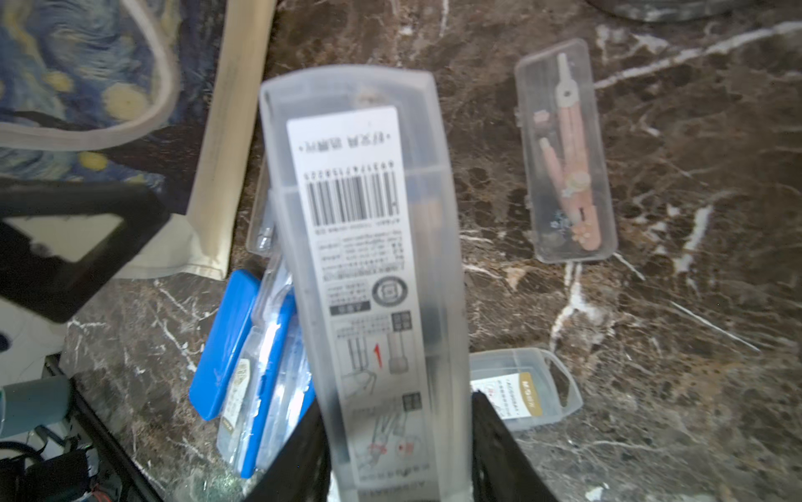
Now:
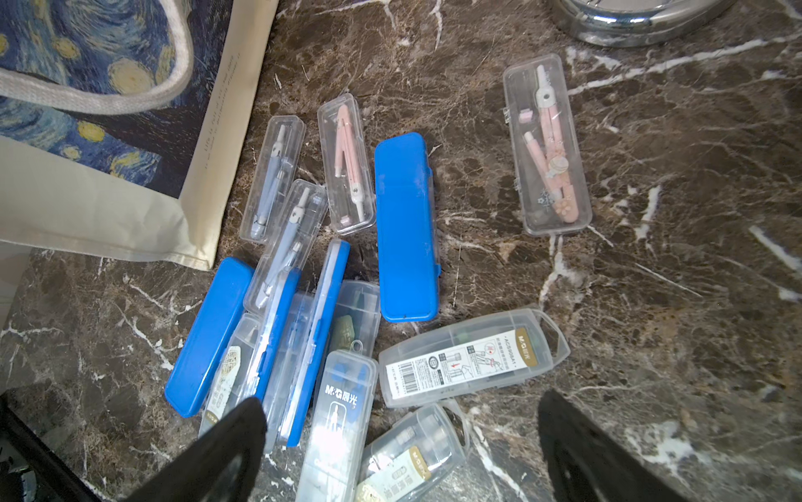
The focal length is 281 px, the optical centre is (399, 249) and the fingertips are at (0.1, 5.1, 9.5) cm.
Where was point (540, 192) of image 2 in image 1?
[554, 214]
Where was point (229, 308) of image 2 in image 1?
[239, 322]
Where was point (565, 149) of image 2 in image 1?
[588, 159]
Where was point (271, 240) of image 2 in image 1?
[275, 254]
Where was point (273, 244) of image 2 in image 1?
[276, 260]
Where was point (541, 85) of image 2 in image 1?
[562, 78]
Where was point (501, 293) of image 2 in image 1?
[507, 325]
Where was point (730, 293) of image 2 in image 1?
[799, 350]
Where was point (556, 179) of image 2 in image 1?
[574, 199]
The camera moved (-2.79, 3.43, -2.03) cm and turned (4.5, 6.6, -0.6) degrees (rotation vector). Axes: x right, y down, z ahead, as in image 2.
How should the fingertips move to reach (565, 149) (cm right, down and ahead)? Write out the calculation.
Match in image 1: (588, 159)
Lens distortion: small
Without the rotation = (588, 159) rotated by (-4.5, -6.6, 0.6) degrees = (542, 189)
Parallax in y = 189 - 149 = 40 px
Pixels from centre = 189 - 249 = -60 px
Depth = (focal length × move down - pixels from centre × move ahead) / parallax = (281 × 3.43 - (-60) × (-2.03)) / 40 = (963.83 - 121.8) / 40 = 842.03 / 40 = 21.1 cm
Right of the camera ≈ 12.5 cm
Down from the camera ≈ -7.0 cm
From the fingertips = (right, down, depth) - fingertips = (12.5, -7.0, 21.1) - (0.1, 5.1, 9.5) = (12.4, -12.1, 11.6) cm
Between the fingers? no
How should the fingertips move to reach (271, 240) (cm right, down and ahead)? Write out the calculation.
Match in image 1: (275, 254)
Lens distortion: small
Without the rotation = (275, 254) rotated by (-4.5, -6.6, 0.6) degrees = (233, 276)
Parallax in x = 233 - 271 = -38 px
Pixels from centre = 233 - 399 = -166 px
Depth = (focal length × move right - pixels from centre × move ahead) / parallax = (281 × (-2.79) - (-166) × (-2.03)) / (-38) = (-783.99 - 336.98) / (-38) = -1120.97 / (-38) = 29.5 cm
Right of the camera = (x - centre x) × depth / focal length = (271 - 399) × 29.5 / 281 = -13.4 cm
Down from the camera = (y - centre y) × depth / focal length = (240 - 249) × 29.5 / 281 = -0.9 cm
From the fingertips = (right, down, depth) - fingertips = (-13.4, -0.9, 29.5) - (0.1, 5.1, 9.5) = (-13.5, -6.0, 20.0) cm
Between the fingers? no
